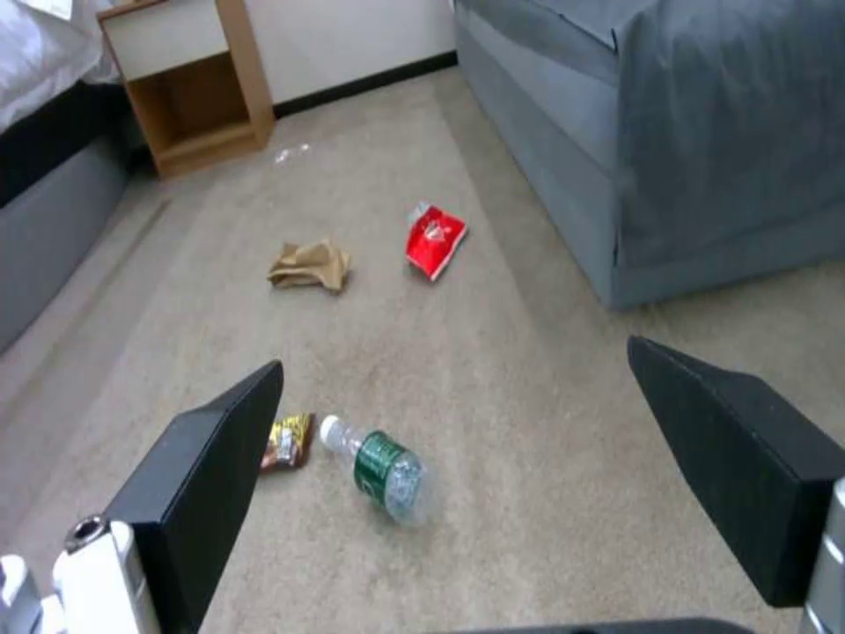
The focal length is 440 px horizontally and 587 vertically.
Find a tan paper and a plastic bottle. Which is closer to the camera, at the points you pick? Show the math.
Tan paper: pixel (321, 262), depth ~ 86.5 cm
Plastic bottle: pixel (388, 472), depth ~ 47.4 cm
Compare the depths: 47.4 < 86.5
Answer: plastic bottle
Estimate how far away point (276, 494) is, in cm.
56.6
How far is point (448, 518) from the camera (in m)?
0.497
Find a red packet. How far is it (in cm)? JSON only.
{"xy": [436, 234], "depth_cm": 86.2}
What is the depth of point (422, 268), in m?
0.814
